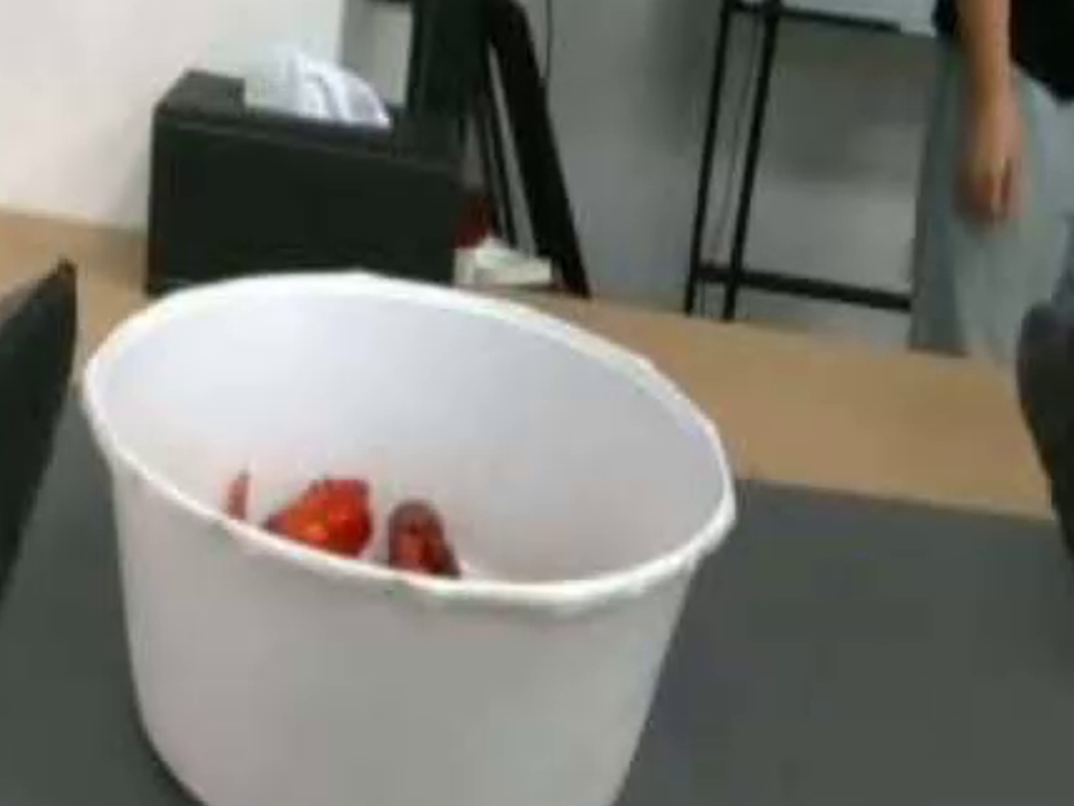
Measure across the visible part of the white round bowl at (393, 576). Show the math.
True span ≈ 19.5 cm
Edges: (97, 451), (658, 689)
Span in pixels = sqrt((658 - 97)^2 + (689 - 451)^2) = 609 px
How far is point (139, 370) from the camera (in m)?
0.47
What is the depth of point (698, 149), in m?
3.04
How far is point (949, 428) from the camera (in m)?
0.82
